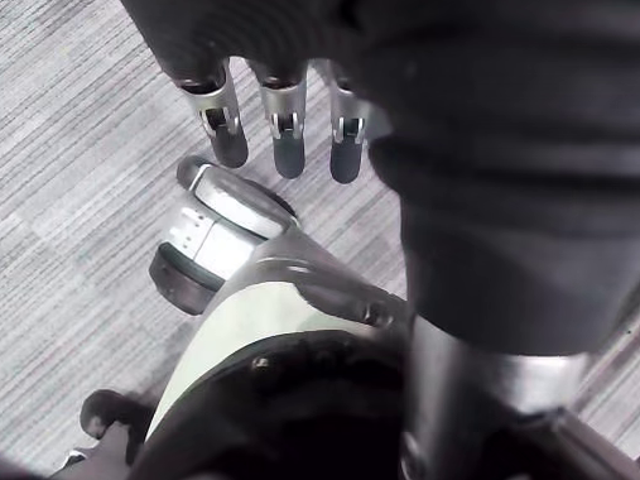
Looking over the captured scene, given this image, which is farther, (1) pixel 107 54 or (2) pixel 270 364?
(1) pixel 107 54

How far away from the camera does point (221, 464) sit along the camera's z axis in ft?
0.32

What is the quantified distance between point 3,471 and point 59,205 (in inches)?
23.61

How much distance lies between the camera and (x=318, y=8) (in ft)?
0.23

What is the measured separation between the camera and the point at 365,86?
7.0 centimetres

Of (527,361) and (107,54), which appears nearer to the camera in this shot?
(527,361)

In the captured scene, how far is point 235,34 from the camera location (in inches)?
3.63

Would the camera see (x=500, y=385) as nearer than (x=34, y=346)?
Yes

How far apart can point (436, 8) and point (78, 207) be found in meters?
0.63

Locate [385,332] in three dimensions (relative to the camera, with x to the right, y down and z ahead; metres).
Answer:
(0.023, 0.033, 0.133)

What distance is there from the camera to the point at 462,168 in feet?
0.20

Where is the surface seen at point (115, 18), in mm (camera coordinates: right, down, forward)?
(-286, -309, 559)

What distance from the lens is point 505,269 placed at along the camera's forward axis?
6.5 centimetres

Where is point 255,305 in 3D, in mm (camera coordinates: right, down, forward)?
(-30, 31, 180)

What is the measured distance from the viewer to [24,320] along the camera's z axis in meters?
0.56

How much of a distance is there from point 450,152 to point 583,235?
2.5cm

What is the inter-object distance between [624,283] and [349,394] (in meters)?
0.08

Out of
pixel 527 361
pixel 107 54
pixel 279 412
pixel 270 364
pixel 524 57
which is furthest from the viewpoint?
pixel 107 54

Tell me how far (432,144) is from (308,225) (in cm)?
60.7

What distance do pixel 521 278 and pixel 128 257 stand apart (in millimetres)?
618

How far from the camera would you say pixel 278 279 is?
0.19 metres

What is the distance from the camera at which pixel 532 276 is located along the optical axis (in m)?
0.06

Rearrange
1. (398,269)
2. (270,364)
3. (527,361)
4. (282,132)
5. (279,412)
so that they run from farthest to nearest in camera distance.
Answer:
(398,269), (282,132), (270,364), (279,412), (527,361)
